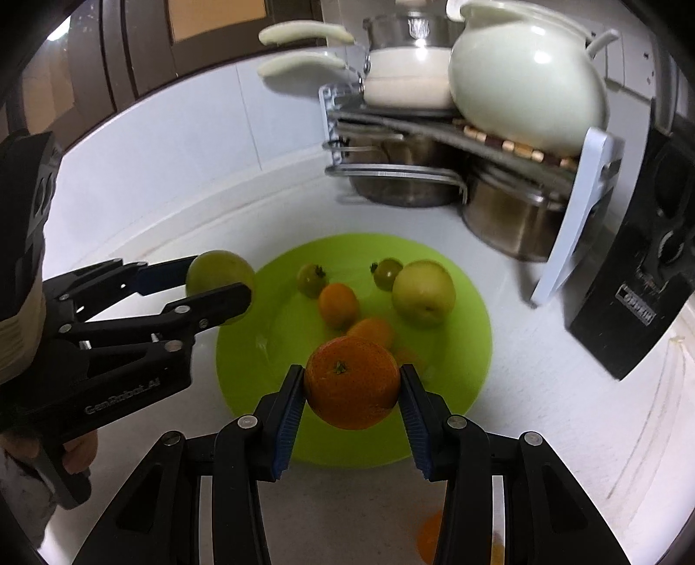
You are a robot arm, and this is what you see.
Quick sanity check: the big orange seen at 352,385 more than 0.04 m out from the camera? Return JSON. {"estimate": true}
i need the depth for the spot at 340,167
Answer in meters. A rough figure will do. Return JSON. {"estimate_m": 0.29}
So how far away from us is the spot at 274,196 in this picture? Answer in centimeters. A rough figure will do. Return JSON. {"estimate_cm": 42}
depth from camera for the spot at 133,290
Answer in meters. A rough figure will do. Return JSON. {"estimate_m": 0.13}
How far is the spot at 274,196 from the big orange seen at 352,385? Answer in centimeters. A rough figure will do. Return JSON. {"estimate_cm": 41}
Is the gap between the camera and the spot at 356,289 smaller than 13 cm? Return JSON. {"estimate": false}
